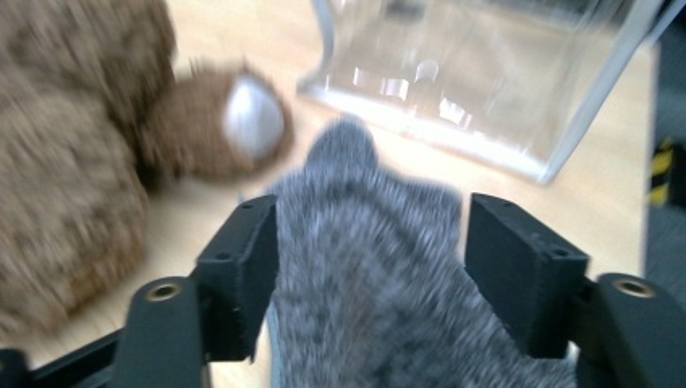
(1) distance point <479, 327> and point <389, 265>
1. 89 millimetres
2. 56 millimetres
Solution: 2. 56 millimetres
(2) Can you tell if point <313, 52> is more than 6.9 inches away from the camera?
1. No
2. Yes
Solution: 2. Yes
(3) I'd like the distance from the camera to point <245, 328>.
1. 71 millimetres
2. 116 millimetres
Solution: 1. 71 millimetres
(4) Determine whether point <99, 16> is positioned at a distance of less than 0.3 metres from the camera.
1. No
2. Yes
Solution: 2. Yes
